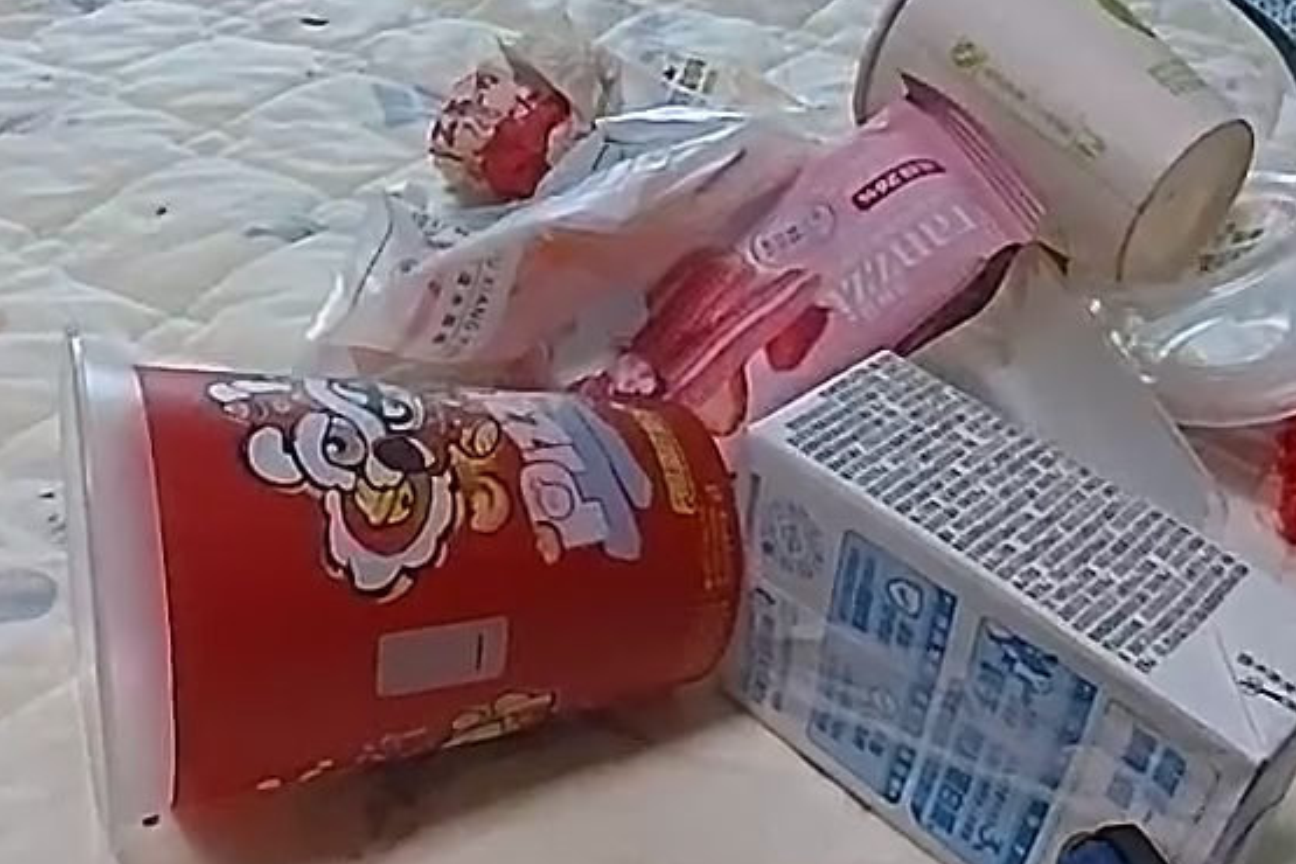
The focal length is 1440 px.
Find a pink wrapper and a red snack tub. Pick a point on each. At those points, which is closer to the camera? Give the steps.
Pink wrapper: pixel (832, 265), depth ≈ 30.0 cm
Red snack tub: pixel (416, 594), depth ≈ 22.8 cm
Comparison: 22.8 < 30.0
Closer to the camera: red snack tub
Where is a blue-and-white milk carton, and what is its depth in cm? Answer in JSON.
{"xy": [1021, 638], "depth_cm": 21.0}
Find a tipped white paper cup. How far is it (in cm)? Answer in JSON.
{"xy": [1065, 87], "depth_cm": 30.5}
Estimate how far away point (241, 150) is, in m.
0.493
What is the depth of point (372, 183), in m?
0.469
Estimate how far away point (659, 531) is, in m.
0.247
